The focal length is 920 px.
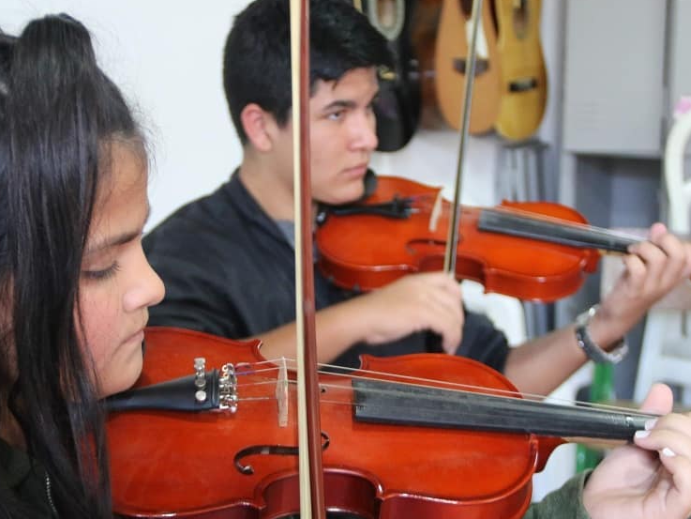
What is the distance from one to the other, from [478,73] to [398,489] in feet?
6.07

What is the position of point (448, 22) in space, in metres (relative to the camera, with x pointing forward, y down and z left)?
(2.39, -0.61, -0.27)

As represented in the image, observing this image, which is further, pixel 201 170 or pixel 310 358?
pixel 201 170

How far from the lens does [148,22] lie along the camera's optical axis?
179cm

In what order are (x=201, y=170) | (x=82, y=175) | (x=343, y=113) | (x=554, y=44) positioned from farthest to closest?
(x=554, y=44) → (x=201, y=170) → (x=343, y=113) → (x=82, y=175)

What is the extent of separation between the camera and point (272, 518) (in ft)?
2.54

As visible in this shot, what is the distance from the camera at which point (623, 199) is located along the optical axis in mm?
3054

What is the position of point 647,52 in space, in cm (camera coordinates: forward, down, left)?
(258, -57, -84)

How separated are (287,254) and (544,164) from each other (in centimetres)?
174

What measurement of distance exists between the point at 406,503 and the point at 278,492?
11 centimetres

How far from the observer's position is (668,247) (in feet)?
4.20

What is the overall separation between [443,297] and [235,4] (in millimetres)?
1055

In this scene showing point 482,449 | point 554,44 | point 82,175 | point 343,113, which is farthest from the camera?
point 554,44

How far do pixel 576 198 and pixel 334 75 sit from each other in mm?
1711

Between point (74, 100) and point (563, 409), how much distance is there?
19.1 inches

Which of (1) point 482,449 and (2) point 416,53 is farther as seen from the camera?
(2) point 416,53

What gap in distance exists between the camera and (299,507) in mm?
787

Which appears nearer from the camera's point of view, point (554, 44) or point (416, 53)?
point (416, 53)

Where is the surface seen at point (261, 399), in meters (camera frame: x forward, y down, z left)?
(0.87, 0.13, 0.08)

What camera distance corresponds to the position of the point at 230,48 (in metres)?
1.38

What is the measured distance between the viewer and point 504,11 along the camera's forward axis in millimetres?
2509

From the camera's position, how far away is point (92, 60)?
0.66m

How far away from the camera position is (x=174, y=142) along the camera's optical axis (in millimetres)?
1914
